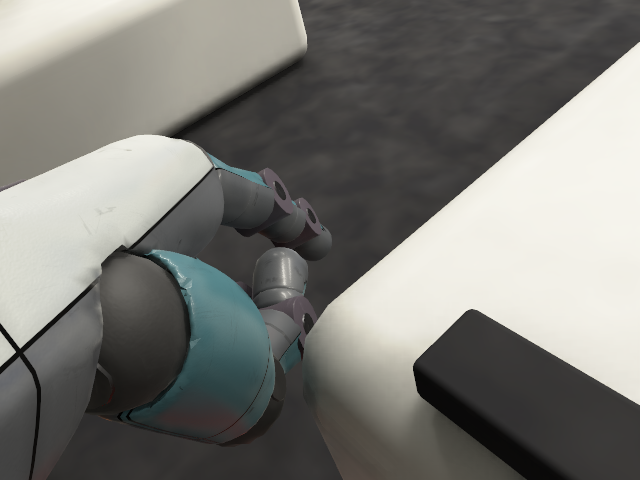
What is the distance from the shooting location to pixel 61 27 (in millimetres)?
485

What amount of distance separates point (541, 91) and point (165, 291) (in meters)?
0.488

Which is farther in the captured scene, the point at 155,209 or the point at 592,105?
the point at 592,105

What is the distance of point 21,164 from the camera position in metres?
0.497

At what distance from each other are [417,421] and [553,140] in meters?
0.104

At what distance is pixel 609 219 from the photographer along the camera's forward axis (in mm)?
135

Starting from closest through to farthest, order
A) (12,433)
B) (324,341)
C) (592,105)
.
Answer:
(12,433) < (324,341) < (592,105)

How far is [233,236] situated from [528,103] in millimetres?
298

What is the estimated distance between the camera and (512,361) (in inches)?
3.91

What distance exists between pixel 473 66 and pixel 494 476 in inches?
20.97

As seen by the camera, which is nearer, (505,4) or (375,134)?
(375,134)

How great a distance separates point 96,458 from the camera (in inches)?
12.49

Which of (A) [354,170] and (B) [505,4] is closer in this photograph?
(A) [354,170]

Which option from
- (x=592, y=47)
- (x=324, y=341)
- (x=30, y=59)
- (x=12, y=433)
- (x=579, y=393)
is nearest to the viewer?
(x=12, y=433)

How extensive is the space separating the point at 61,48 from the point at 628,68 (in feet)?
1.544

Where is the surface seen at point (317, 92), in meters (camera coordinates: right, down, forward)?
(-0.003, -0.170, 0.601)

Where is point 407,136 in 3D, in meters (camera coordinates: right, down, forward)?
(0.083, -0.098, 0.493)

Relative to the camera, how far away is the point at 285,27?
62.2 centimetres

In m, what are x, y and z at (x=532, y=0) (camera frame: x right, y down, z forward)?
(0.263, -0.297, 0.647)

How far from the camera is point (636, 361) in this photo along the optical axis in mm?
106

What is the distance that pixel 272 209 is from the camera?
0.204 m

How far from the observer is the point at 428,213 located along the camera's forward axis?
0.408 m

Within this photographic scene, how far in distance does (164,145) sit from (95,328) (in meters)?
0.067
